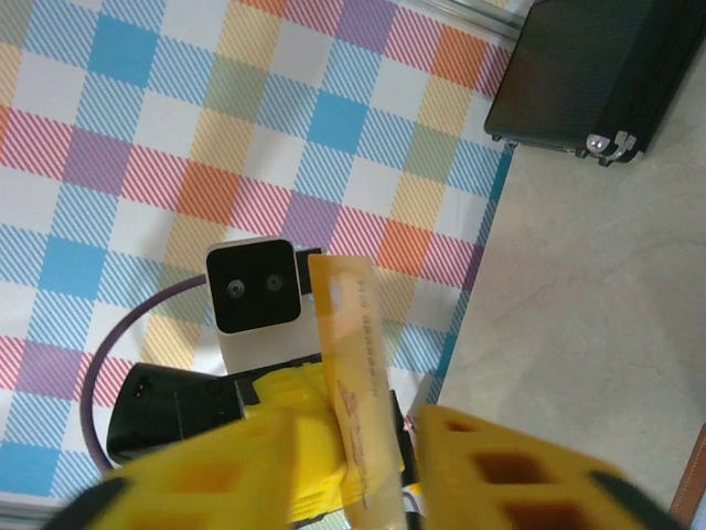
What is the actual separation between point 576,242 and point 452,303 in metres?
0.321

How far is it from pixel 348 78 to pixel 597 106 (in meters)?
0.414

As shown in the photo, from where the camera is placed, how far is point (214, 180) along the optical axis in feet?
2.347

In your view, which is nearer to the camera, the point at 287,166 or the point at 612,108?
the point at 612,108

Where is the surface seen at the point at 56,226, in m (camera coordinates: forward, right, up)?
(0.687, -0.466, 0.063)

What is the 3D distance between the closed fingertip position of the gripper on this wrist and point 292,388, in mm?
63

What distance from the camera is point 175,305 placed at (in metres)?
0.719

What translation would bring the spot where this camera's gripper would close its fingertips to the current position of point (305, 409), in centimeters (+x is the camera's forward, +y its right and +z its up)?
(3.8, -1.4, -0.8)

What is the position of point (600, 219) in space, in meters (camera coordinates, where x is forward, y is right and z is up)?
(0.498, 0.292, 0.055)

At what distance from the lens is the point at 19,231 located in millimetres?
680

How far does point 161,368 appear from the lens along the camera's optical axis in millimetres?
272

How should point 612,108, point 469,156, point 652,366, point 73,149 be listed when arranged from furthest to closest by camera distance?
1. point 469,156
2. point 73,149
3. point 612,108
4. point 652,366

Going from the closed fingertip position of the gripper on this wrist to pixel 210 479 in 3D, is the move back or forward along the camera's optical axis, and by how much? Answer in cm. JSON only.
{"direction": "back", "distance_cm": 2.0}

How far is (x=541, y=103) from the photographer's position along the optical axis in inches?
22.25

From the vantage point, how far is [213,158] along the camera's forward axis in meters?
0.711

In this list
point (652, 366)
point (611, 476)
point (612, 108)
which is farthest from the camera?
point (612, 108)

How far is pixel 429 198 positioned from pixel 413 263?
122mm

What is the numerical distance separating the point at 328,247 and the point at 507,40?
1.604 feet

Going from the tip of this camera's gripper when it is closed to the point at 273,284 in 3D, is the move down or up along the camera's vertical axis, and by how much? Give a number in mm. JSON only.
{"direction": "up", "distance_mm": 27}

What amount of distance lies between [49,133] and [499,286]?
2.422 feet

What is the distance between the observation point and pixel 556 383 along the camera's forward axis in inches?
19.69

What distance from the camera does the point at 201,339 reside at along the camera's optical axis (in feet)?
2.402

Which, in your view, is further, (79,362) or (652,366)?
(79,362)

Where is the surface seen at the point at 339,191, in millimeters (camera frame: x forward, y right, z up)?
(755, -15, 130)

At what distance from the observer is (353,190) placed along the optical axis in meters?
0.760

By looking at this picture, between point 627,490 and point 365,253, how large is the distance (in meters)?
0.720

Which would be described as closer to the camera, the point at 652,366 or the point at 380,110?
the point at 652,366
